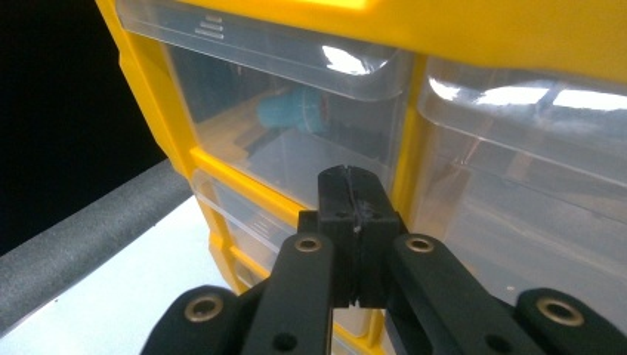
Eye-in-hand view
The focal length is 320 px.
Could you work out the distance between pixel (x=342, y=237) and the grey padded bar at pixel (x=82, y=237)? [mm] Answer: 1429 mm.
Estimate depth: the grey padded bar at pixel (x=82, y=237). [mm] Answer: 1194 mm.
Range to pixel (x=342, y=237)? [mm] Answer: 80 mm.
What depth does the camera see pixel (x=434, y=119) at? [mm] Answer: 66 mm.
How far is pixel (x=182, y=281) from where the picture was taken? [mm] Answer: 355 mm.
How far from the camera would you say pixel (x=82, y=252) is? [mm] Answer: 1173 mm.
